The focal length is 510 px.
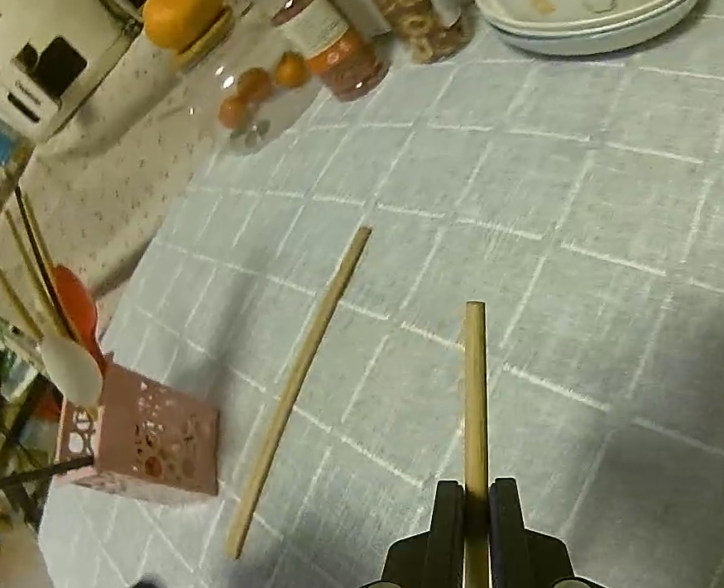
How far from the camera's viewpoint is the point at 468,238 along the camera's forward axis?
0.29 meters

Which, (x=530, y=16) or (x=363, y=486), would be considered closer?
(x=363, y=486)

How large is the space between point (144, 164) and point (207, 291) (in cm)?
41.2

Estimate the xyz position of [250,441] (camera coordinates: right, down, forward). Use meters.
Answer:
(-0.077, 0.094, 0.323)

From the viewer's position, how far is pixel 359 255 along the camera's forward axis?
0.33 m

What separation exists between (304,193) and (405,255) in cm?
13.4

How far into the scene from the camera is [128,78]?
2.069 feet

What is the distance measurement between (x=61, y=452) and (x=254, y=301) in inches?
7.20

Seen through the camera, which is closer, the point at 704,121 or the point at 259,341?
the point at 704,121

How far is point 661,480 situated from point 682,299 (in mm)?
84

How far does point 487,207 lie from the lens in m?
0.29

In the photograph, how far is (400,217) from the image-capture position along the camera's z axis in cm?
32.8

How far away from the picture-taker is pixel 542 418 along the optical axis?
0.22m

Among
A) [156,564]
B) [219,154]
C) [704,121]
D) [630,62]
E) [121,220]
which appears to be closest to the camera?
[704,121]

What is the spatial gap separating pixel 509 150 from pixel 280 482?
0.25 meters

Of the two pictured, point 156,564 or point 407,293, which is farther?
point 156,564

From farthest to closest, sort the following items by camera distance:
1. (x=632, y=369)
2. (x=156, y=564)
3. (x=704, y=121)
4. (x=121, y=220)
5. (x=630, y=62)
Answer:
(x=121, y=220) > (x=156, y=564) > (x=630, y=62) > (x=704, y=121) > (x=632, y=369)

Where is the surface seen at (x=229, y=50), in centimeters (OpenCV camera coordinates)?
(-13.6, -23.2, 43.7)

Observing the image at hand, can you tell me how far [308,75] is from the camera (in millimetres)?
504

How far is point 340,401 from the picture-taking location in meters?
0.29

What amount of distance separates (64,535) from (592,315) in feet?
1.85

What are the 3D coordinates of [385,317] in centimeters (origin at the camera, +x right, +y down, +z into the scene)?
(1.4, 1.4, 29.8)

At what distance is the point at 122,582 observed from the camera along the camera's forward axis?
14.09 inches
